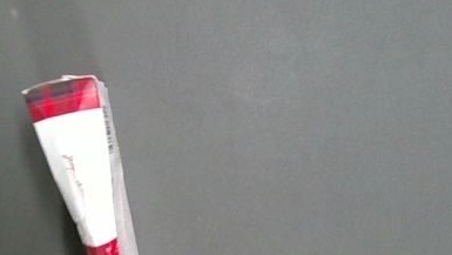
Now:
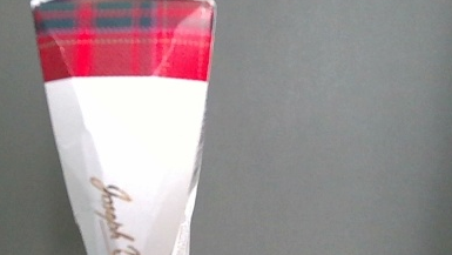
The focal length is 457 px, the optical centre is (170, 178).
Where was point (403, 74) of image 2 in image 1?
out of view
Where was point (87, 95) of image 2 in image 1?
moved
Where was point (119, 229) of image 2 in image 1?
moved
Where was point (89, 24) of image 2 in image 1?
moved
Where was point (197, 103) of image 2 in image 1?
moved
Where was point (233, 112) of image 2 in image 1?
[295, 102]
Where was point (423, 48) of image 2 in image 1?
out of view
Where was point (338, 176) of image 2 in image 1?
out of view
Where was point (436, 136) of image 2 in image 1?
out of view
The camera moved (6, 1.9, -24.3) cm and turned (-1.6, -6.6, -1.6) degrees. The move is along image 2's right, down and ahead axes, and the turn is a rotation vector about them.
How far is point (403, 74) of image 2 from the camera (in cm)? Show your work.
Same point in image 1: out of view, so can't triangulate
Estimated depth ~ 56.1 cm
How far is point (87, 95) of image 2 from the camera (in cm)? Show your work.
Same point in image 1: it moved, so can't triangulate
Estimated depth ~ 10.5 cm
